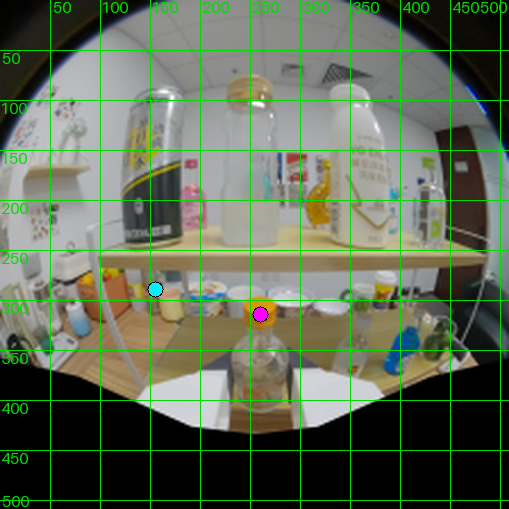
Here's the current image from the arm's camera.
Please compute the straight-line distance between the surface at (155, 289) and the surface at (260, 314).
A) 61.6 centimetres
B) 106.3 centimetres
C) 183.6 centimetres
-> A
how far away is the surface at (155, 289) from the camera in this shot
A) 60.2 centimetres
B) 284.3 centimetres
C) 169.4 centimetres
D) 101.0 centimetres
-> A
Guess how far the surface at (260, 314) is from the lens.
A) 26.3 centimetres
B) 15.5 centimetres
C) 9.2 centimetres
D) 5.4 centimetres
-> C
